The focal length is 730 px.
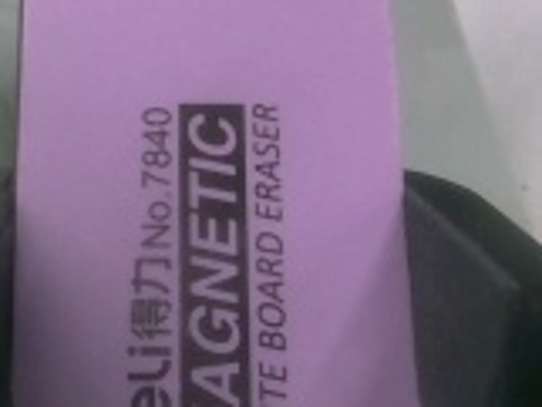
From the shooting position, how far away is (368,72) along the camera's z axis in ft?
0.281

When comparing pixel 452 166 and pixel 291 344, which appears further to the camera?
pixel 452 166

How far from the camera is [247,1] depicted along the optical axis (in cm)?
8.3

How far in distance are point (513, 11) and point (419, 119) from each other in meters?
0.233

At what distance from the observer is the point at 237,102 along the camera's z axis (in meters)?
0.082

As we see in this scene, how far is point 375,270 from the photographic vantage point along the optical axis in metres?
0.084

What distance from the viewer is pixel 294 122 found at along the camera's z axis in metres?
0.083

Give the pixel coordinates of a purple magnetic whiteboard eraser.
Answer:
[210,243]

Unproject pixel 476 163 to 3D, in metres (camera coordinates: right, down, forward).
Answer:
(0.076, -0.016, 0.297)

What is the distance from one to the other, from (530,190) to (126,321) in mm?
322

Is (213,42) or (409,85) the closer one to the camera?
(213,42)

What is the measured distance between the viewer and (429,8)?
25.8cm

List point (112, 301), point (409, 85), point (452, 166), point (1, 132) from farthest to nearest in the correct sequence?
point (452, 166) → point (409, 85) → point (1, 132) → point (112, 301)

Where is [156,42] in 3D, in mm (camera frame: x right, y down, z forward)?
(-13, -18, 81)

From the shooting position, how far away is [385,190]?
0.280ft

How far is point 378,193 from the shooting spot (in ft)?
0.278

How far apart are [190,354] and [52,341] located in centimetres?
1.5
